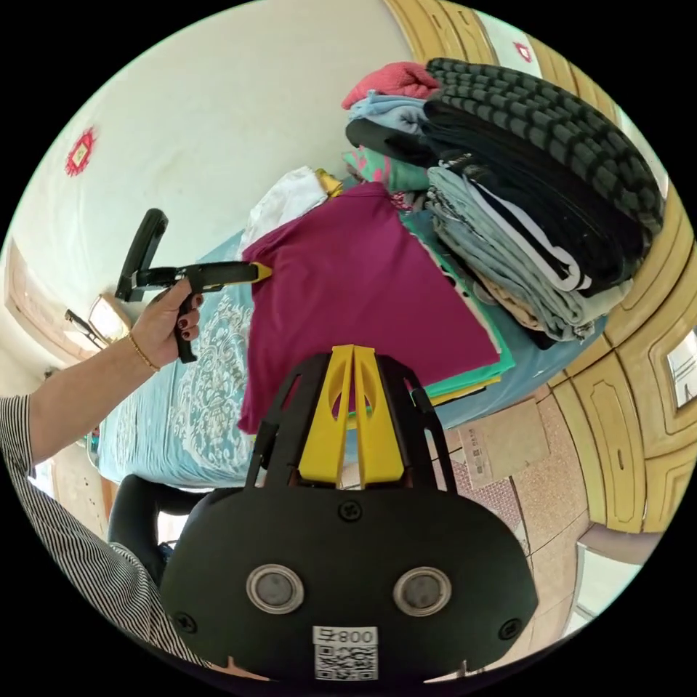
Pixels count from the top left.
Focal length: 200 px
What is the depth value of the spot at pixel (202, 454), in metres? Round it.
Its depth is about 0.46 metres.
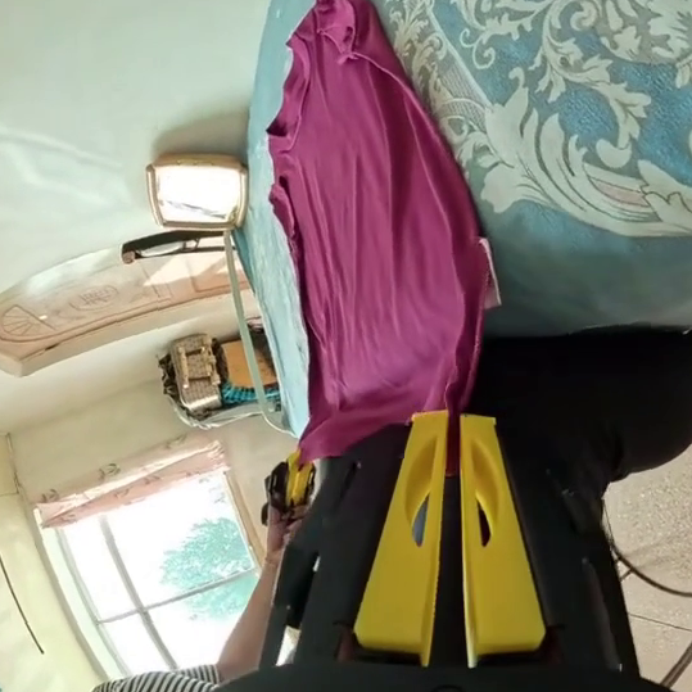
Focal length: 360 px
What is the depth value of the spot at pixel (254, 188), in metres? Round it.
Its depth is about 1.56 metres.
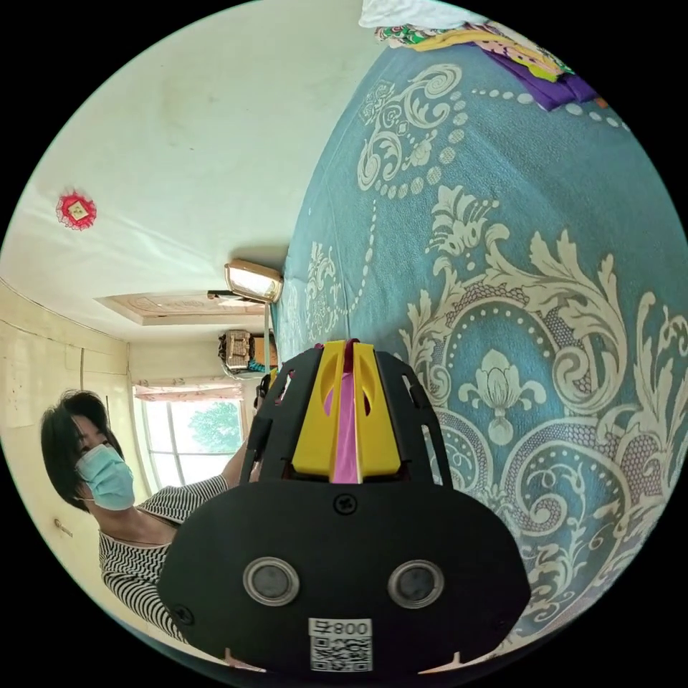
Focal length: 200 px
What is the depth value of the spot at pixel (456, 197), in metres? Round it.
Its depth is about 0.16 metres.
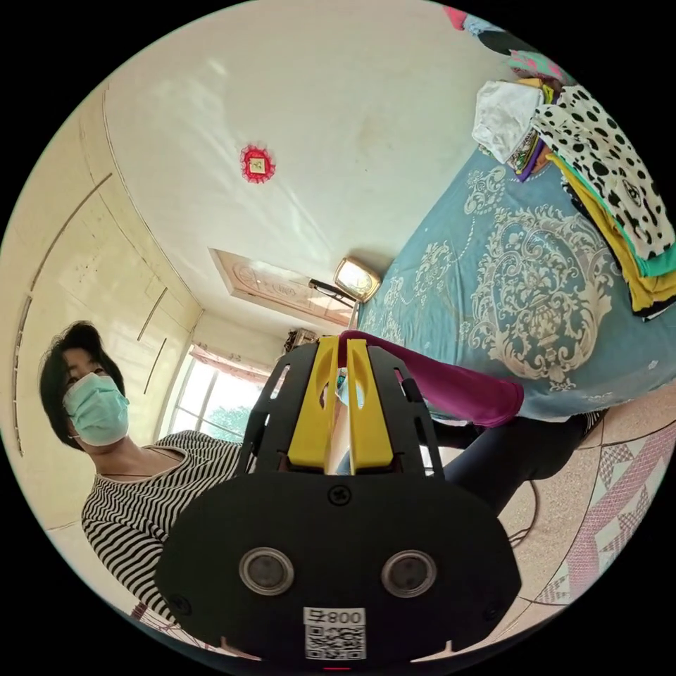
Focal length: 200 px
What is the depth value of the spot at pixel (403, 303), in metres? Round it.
Its depth is about 1.33 metres.
